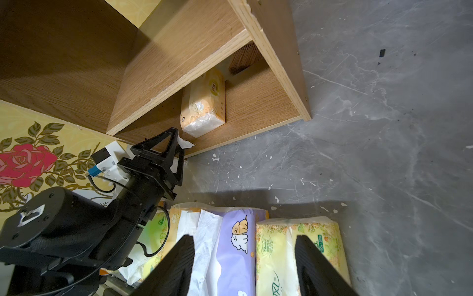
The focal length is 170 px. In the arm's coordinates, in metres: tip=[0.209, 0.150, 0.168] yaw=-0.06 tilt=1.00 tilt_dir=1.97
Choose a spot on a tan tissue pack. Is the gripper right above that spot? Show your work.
Tan tissue pack: at (202, 108)
Where the gripper would land: (302, 234)
Gap right in the image ≈ -0.156 m
Gap up in the image ≈ 0.201 m
Image right, in the arm's axes = (cos(yaw), sin(yaw)) = (cos(-0.06), sin(-0.06)) = (0.998, -0.060)
Image up, in the arm's axes = (-sin(yaw), cos(yaw)) = (0.060, 0.998)
Move = gap right · image right + gap up · image up = -0.156 · (0.998, -0.060) + 0.201 · (0.060, 0.998) = (-0.144, 0.210) m
Goal = tip + move = (0.209, 0.150) + (-0.144, 0.210) = (0.065, 0.360) m
Distance to move = √((-0.144)² + 0.210²) = 0.255 m
Lined up (within 0.02 m)? 0.255 ≥ 0.02, so no
